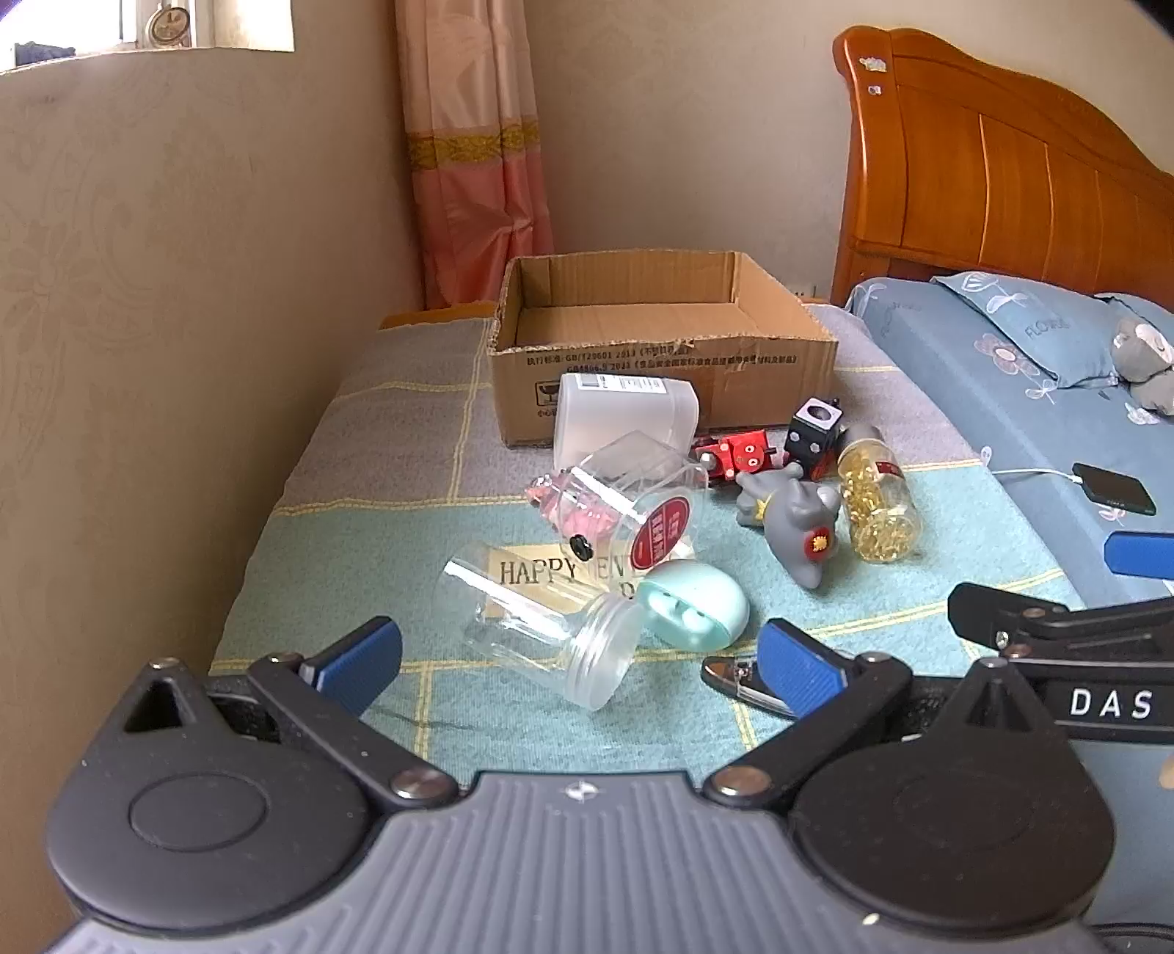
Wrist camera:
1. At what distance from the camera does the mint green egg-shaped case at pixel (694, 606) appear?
Close to 26.0 centimetres.
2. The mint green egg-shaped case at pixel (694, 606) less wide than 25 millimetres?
no
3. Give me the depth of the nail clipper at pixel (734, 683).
24.1 centimetres, roughly.
